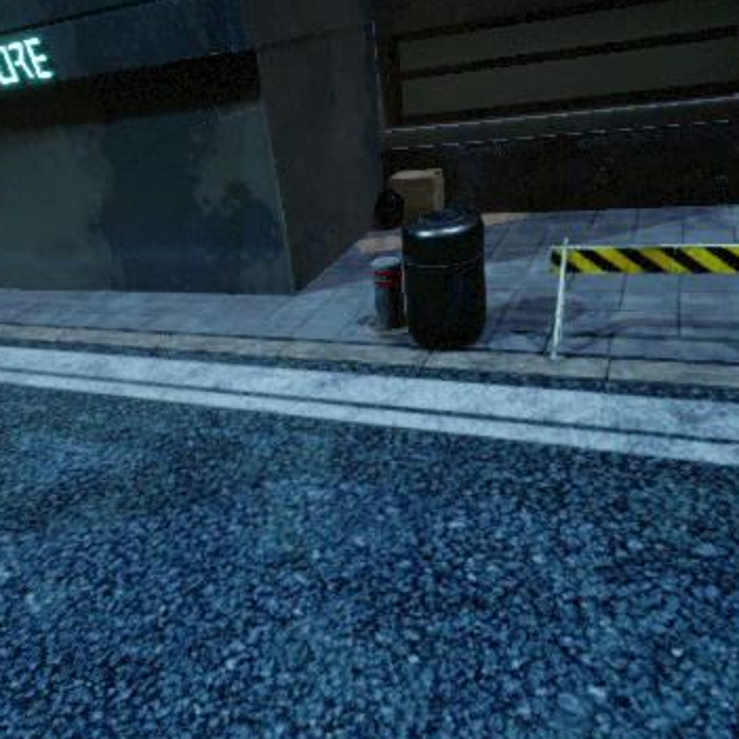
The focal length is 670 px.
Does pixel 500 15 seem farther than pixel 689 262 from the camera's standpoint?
Yes

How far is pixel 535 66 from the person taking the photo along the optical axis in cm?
816

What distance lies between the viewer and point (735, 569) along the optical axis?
3089mm

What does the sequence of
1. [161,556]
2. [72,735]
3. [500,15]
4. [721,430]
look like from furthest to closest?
1. [500,15]
2. [721,430]
3. [161,556]
4. [72,735]

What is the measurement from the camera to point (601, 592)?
3014mm

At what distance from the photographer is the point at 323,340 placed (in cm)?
567

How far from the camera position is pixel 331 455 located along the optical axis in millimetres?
4170

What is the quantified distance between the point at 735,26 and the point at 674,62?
566mm

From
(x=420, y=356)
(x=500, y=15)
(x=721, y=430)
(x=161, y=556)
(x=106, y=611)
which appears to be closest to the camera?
(x=106, y=611)

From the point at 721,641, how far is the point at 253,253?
515 centimetres

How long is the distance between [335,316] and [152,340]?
173 centimetres

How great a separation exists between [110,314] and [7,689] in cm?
471

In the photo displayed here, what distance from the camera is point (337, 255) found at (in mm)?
7593

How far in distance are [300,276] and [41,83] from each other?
305 centimetres

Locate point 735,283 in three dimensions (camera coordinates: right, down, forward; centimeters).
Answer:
(283, -64, 578)

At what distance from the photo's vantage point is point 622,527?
3387 mm

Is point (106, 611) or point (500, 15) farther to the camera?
point (500, 15)

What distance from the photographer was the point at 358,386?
16.3 ft

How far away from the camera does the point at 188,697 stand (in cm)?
263

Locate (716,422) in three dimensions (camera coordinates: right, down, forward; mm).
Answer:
(1964, 329, 4136)

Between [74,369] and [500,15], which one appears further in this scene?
[500,15]

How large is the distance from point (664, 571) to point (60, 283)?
7114 millimetres

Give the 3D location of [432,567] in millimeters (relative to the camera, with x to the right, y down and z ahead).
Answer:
(288, 963, 3226)
